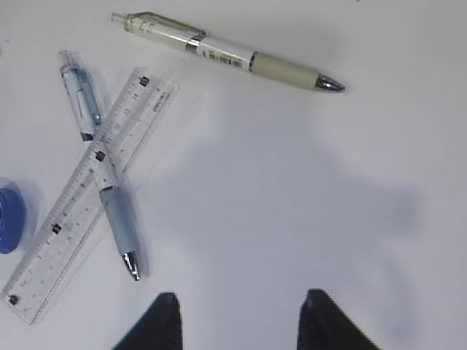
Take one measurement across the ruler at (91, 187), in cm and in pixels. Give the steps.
Physical span ~ 16.1 cm
Edges: (17, 313), (156, 79)
Apparent span = sqrt((156 - 17)**2 + (313 - 79)**2) = 272 px
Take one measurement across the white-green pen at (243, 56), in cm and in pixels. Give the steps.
Physical span ~ 14.9 cm
Edges: (113, 13), (343, 90)
Apparent span = sqrt((343 - 113)**2 + (90 - 13)**2) = 243 px
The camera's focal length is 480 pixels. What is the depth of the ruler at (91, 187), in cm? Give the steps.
Distance from the camera = focal length * physical span / apparent span = 480 * 16.1 / 272 = 28.4 cm
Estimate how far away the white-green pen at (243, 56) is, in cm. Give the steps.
Distance from the camera = focal length * physical span / apparent span = 480 * 14.9 / 243 = 29.4 cm
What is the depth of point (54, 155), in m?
0.30
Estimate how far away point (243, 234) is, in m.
0.27
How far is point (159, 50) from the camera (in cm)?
29.3
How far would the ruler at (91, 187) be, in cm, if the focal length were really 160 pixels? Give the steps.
Distance from the camera = focal length * physical span / apparent span = 160 * 16.1 / 272 = 9.5 cm
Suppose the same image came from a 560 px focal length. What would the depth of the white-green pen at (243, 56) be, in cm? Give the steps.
Distance from the camera = focal length * physical span / apparent span = 560 * 14.9 / 243 = 34.3 cm
